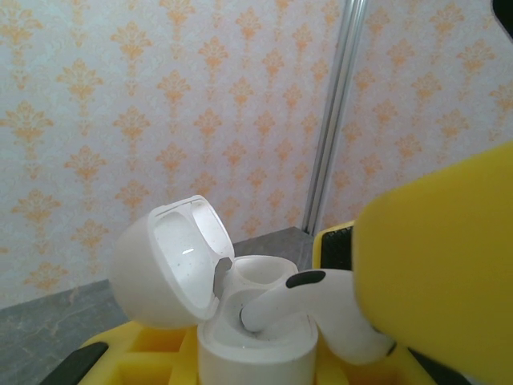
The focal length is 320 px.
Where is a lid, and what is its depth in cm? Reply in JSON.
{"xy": [168, 254], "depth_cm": 6.1}
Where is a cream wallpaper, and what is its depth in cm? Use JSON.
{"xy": [141, 104], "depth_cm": 51.1}
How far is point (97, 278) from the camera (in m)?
0.57
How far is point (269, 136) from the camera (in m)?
0.71
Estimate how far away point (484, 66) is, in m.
0.55
